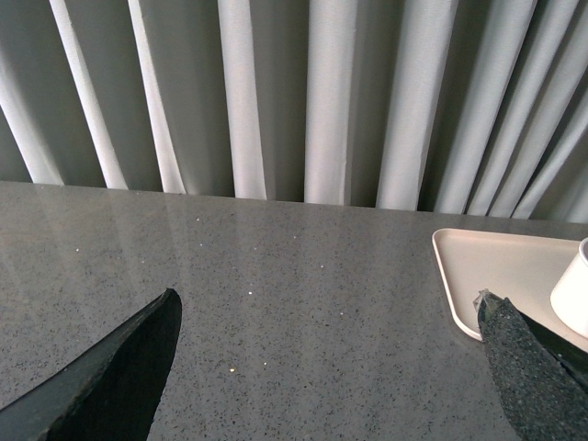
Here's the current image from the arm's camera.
**0.51 m: is the spot at pixel (x=403, y=403) farther than that from the camera?
1) Yes
2) No**
2)

**ok so the spot at pixel (x=487, y=305) and the spot at pixel (x=88, y=123), which one is further away from the camera in this shot
1) the spot at pixel (x=88, y=123)
2) the spot at pixel (x=487, y=305)**
1)

**Give the 3D distance separating the spot at pixel (x=38, y=128) and the spot at pixel (x=67, y=206).
1) 0.24 m
2) 0.15 m**
2)

